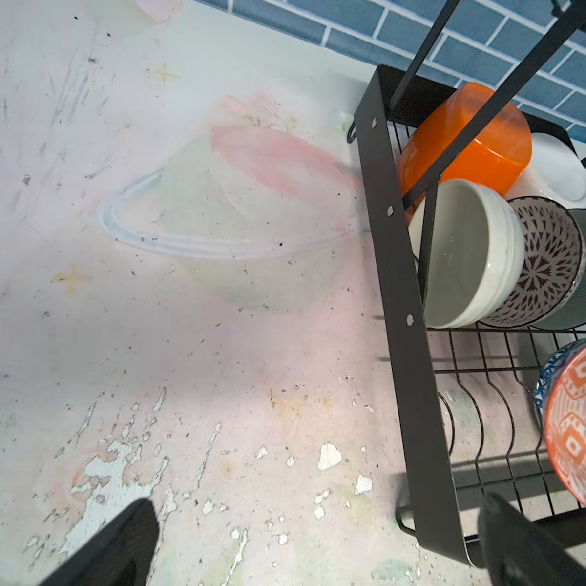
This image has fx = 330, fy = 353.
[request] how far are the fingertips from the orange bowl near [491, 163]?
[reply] Roughly 30.5 cm.
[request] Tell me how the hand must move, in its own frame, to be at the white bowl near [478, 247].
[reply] Shift 11.5 cm to the right, 2.2 cm up and 16.6 cm forward.
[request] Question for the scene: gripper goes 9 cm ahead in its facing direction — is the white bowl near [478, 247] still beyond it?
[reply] Yes.
